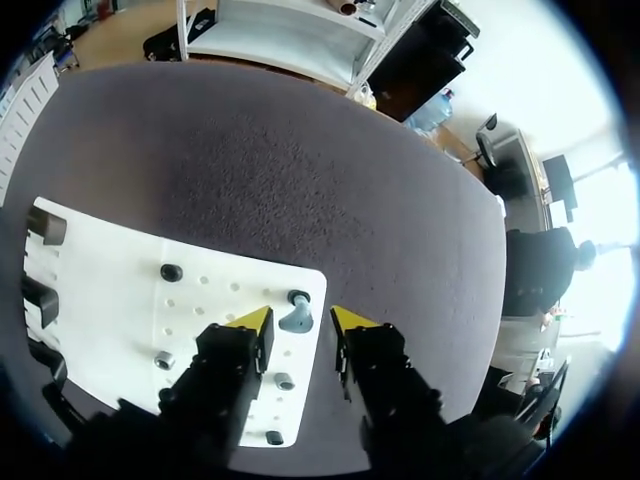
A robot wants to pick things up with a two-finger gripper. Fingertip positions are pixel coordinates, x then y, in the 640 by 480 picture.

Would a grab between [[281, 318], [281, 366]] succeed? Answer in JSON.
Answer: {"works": false, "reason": "finger_hits_object"}

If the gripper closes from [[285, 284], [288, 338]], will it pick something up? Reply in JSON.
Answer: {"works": true}

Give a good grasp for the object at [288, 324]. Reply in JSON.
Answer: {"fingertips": [[262, 284], [316, 338]]}

